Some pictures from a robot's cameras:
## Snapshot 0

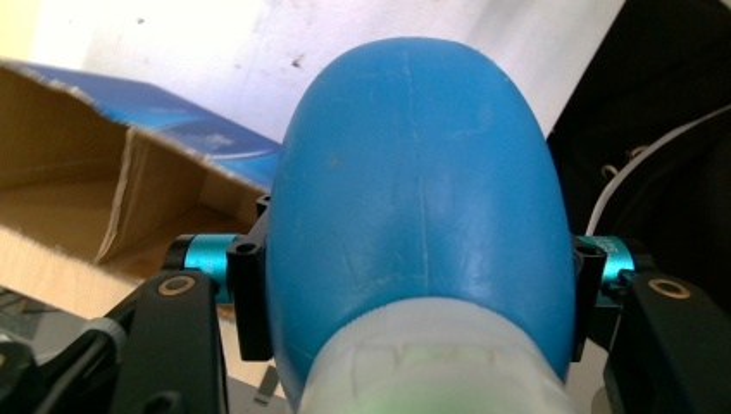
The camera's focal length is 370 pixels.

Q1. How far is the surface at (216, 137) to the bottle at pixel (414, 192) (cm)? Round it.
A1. 25

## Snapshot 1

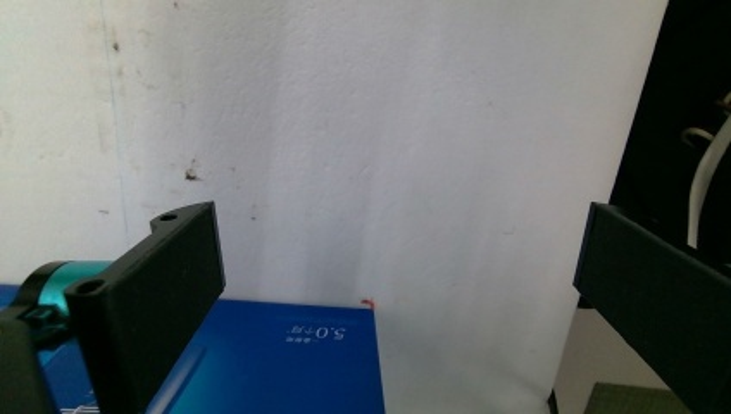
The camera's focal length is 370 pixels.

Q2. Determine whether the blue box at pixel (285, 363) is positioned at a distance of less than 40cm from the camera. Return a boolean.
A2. True

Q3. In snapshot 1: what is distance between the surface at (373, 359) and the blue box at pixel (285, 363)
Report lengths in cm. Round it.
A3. 5

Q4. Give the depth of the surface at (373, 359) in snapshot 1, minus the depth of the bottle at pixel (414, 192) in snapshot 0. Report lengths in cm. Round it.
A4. 13

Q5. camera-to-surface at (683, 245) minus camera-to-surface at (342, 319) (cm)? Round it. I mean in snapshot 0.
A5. 35

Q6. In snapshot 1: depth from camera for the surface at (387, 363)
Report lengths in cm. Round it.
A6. 26

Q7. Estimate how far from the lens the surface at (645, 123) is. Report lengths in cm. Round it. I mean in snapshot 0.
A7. 45

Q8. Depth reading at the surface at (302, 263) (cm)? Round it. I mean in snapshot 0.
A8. 7

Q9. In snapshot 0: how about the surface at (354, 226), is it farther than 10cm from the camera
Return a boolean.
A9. False

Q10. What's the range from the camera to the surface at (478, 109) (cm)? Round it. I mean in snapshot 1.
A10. 21

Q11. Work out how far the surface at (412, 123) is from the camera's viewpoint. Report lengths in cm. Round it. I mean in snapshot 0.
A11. 7

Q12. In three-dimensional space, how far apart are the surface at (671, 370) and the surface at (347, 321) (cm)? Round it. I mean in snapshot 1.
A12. 18

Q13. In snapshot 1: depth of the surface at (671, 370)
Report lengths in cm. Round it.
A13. 7

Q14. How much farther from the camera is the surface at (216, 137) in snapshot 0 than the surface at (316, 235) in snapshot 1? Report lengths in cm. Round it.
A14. 5

